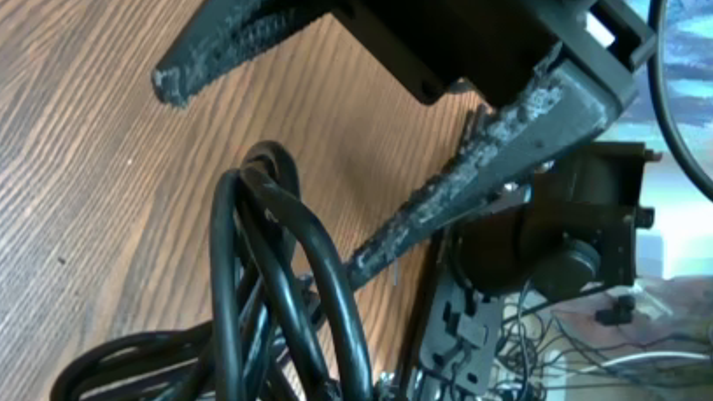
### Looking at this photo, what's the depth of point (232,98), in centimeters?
Estimated at 39.3 centimeters.

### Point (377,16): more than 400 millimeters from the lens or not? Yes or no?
no

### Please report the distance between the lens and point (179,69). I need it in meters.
Somewhere near 0.149 meters.

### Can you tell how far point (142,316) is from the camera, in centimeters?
32.2 centimeters.

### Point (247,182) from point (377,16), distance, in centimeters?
Around 10.1 centimeters.

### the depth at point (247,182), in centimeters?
Its depth is about 11.2 centimeters.

